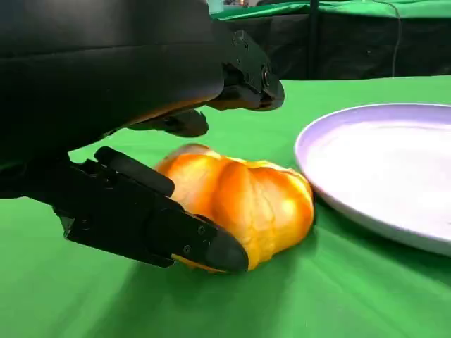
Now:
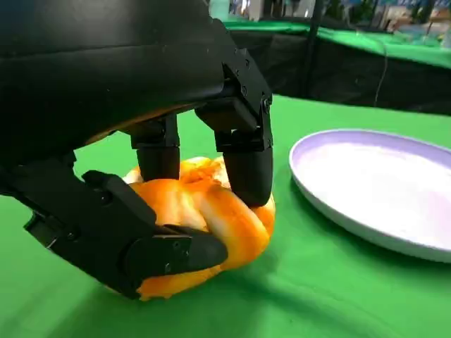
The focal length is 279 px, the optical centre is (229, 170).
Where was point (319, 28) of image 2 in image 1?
[320, 2]
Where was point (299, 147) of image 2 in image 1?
[307, 134]
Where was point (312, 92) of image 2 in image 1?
[322, 71]
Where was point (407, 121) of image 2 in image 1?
[433, 86]
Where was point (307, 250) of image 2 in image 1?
[326, 264]
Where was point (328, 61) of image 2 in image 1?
[334, 35]
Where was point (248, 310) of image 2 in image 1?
out of view
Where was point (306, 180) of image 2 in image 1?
[319, 173]
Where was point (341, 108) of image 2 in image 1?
[354, 83]
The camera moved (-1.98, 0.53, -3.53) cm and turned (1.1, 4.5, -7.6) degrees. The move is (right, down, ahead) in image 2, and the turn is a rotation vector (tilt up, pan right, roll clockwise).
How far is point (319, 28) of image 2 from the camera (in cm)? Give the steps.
In image 1: (320, 2)
Lens distortion: small
With the camera's turn undone = (320, 2) rotated by (-1.1, -4.5, 7.6) degrees = (316, 25)
Disparity in x = 316 − 319 = -3 px, too small to triangulate
Depth by eye ≈ 89.0 cm
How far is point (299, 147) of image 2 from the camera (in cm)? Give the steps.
In image 1: (307, 134)
Lens distortion: small
With the camera's turn undone = (307, 134) rotated by (-1.1, -4.5, 7.6) degrees = (287, 149)
Disparity in x = 287 − 299 = -12 px
Pixels from centre = 287 − 229 = 58 px
Depth = (focal length × move right − pixels from centre × move ahead) ÷ disparity = (279 × (-1.98) − 58 × (-3.53)) ÷ (-12) = (-552.42 − (-204.74)) ÷ (-12) = -347.68 ÷ (-12) = 29.0 cm
